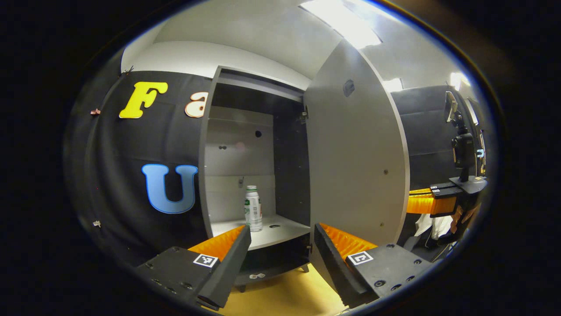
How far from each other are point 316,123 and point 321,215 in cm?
34.0

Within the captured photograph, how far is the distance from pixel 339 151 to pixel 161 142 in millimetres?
850

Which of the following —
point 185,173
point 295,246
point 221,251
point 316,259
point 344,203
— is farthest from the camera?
point 185,173

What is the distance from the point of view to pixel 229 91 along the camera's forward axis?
0.44 meters

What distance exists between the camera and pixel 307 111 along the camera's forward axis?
48.4 cm

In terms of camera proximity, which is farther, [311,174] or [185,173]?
[185,173]

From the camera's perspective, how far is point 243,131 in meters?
0.67

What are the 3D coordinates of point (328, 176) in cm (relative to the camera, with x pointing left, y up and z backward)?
(-14.2, -5.7, -38.5)

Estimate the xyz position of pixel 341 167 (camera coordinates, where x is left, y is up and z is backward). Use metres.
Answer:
(-0.161, -0.024, -0.336)

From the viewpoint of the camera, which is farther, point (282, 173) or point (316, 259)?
point (282, 173)

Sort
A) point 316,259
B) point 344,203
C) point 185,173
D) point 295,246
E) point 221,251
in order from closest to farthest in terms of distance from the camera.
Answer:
point 221,251 → point 344,203 → point 316,259 → point 295,246 → point 185,173

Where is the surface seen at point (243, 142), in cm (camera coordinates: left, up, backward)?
(17.4, 9.0, -65.9)

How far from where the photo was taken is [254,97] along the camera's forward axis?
0.49m

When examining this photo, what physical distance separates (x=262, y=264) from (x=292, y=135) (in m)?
0.66

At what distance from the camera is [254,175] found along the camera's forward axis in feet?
2.18

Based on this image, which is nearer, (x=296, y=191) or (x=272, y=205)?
(x=296, y=191)

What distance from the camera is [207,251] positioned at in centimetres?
8.4

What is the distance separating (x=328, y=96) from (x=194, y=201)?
810 millimetres

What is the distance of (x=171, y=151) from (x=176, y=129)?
15.9 cm

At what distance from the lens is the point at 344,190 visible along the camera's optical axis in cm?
32.1

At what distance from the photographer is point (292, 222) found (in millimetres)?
556

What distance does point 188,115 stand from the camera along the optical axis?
71.0 cm

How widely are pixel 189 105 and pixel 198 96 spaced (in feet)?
0.36
